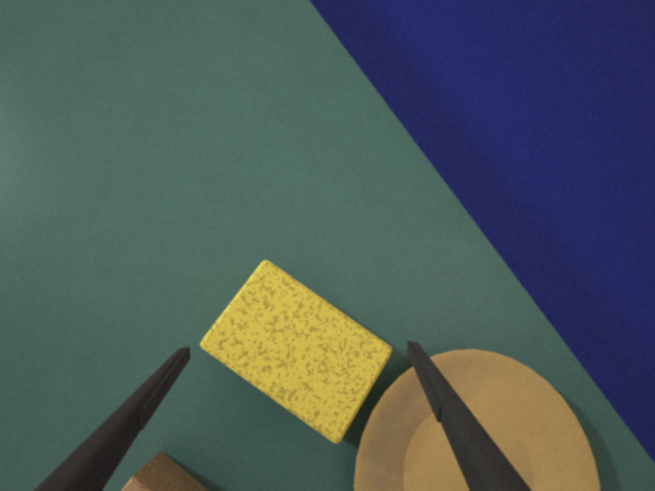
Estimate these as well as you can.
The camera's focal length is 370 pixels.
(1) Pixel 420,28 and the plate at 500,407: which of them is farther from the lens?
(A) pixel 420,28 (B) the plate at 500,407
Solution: A
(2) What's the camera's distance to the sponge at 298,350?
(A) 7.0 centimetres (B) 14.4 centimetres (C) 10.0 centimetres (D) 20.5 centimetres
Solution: D
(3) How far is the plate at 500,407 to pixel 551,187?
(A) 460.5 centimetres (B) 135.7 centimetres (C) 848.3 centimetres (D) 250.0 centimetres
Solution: B
